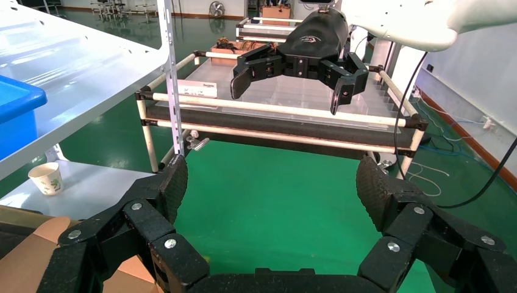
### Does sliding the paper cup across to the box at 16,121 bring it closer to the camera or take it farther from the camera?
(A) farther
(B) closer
B

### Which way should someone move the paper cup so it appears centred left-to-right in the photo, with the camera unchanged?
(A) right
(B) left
A

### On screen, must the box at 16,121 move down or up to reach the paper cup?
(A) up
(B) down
B

